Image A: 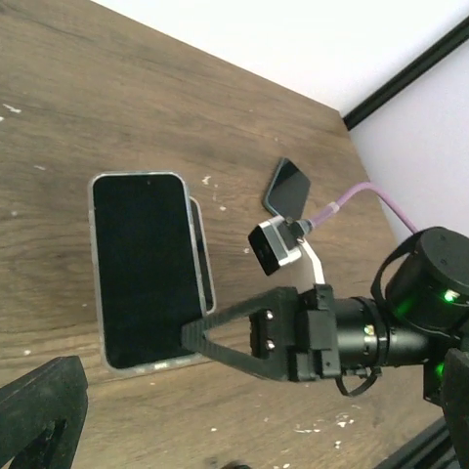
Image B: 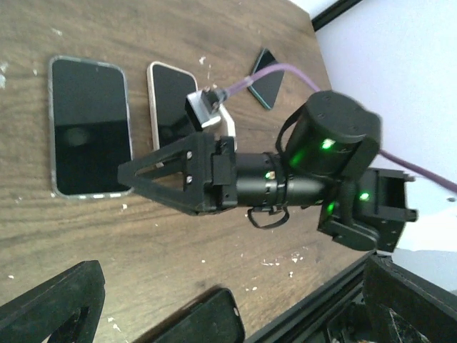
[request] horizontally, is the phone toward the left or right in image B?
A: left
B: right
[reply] A
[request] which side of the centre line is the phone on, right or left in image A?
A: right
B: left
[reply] B
